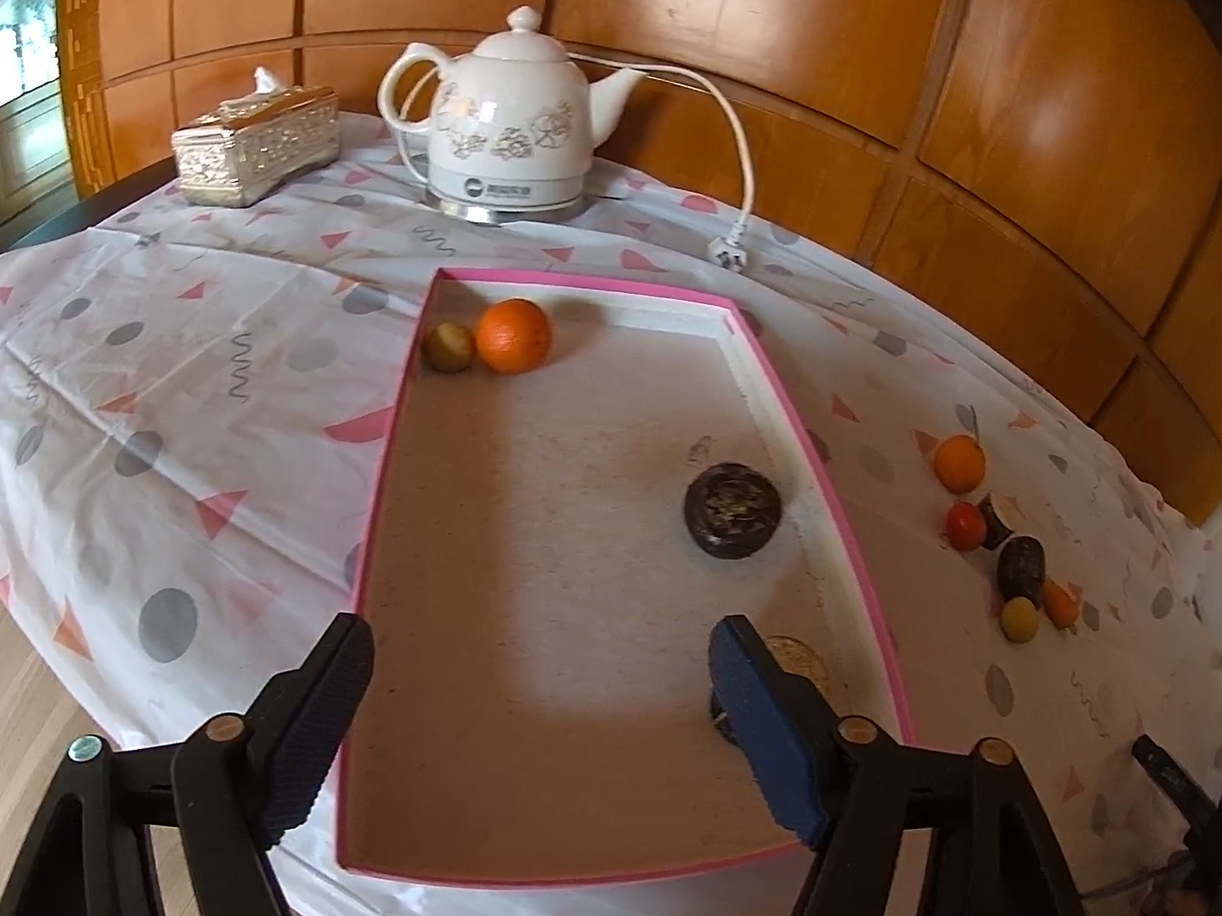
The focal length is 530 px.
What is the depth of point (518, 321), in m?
0.248
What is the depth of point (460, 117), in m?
0.353
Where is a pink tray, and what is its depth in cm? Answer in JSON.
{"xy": [533, 737], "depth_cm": 15.6}
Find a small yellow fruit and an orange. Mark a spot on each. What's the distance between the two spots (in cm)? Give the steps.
Small yellow fruit: pixel (451, 348), depth ≈ 25.4 cm
Orange: pixel (513, 333), depth ≈ 24.8 cm
Difference in the image plane ≈ 3.1 cm
Depth difference = 25.4 - 24.8 = 0.6 cm
Total distance = √(difference in the image plane² + depth difference²) = √(3.1² + 0.6²) = 3.2 cm
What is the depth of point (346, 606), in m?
0.179
